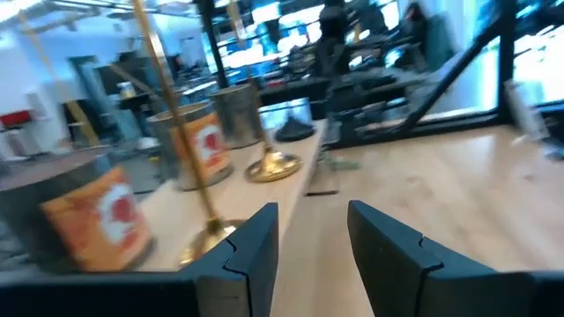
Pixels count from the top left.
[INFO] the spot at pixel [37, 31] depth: 13.9 ft.
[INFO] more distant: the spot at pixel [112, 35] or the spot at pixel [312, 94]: The spot at pixel [112, 35].
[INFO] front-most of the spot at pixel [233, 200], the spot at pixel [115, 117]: The spot at pixel [233, 200].
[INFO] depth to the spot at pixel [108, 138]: 16.2 ft.
